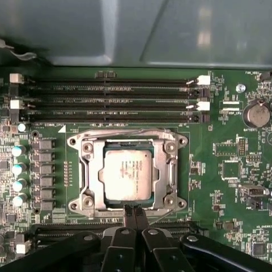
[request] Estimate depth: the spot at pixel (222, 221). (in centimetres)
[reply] 20.9 centimetres
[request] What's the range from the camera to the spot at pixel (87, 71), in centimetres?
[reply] 19.1 centimetres
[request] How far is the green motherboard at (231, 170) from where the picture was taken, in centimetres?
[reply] 20.8 centimetres
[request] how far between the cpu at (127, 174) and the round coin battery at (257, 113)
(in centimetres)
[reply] 12.5 centimetres
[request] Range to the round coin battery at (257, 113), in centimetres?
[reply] 20.3 centimetres
